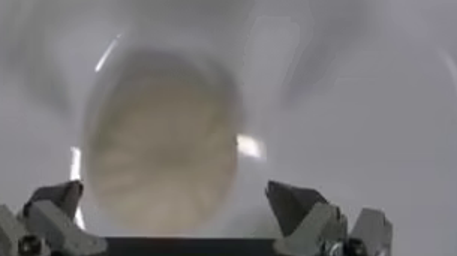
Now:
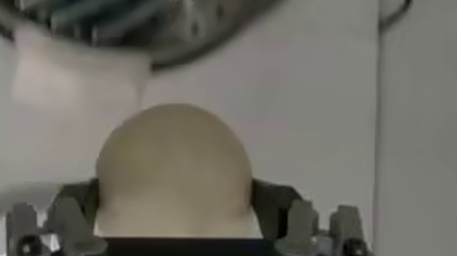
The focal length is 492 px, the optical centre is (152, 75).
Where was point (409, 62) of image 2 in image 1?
out of view
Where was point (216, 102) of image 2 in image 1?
out of view
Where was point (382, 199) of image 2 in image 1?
out of view
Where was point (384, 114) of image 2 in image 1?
out of view
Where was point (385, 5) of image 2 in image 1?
out of view
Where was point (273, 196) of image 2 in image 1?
on the gripper
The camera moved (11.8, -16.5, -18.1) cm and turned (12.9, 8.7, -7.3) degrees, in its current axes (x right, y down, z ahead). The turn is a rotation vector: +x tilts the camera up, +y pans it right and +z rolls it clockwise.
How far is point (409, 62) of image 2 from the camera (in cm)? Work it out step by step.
Same point in image 1: out of view, so can't triangulate
Depth ≈ 56.6 cm
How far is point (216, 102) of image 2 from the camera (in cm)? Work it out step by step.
Same point in image 1: out of view, so can't triangulate
Depth ≈ 51.9 cm
